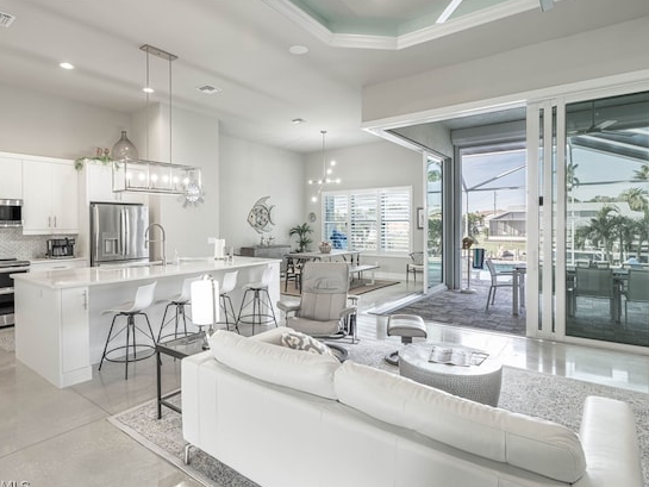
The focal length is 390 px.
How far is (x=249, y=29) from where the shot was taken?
13.6ft

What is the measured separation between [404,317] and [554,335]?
2.00 m

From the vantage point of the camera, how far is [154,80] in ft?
18.2

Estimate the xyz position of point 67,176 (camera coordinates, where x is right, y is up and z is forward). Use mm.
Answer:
(-3977, 1030, 6150)

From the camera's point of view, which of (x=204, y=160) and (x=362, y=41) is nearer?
(x=362, y=41)

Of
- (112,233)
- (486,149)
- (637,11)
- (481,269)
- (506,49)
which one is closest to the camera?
(637,11)

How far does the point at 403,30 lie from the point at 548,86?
177cm

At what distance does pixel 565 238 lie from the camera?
179 inches

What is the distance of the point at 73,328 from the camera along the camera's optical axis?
3.58 m

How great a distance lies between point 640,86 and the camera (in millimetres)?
4048

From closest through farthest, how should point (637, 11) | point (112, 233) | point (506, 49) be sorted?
1. point (637, 11)
2. point (506, 49)
3. point (112, 233)

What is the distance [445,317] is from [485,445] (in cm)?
502

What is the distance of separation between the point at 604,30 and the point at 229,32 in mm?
3940

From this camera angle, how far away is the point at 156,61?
195 inches

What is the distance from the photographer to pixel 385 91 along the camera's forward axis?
5647 millimetres

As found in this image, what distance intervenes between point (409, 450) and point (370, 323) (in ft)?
14.2

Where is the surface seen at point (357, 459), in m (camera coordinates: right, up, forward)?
(0.13, -0.81, 1.47)

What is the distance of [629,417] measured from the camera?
5.26 ft

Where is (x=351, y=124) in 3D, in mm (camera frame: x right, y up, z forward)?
(574, 2474, 8209)

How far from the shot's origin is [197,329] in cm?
523

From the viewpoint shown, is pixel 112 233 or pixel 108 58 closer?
pixel 108 58

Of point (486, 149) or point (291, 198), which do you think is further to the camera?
point (291, 198)

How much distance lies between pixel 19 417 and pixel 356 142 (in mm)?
8851
